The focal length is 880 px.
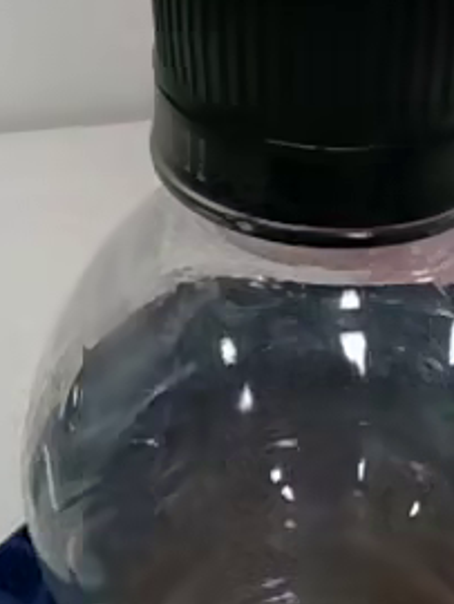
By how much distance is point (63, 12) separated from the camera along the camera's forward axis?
0.377 metres

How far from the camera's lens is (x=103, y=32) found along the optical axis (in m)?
0.384

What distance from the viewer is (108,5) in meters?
0.377

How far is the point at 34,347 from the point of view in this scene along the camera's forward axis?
0.301 metres

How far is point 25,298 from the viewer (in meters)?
0.321

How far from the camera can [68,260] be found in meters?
0.336

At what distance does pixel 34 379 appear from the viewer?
28.9 centimetres

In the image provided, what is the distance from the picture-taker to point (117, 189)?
0.369 m
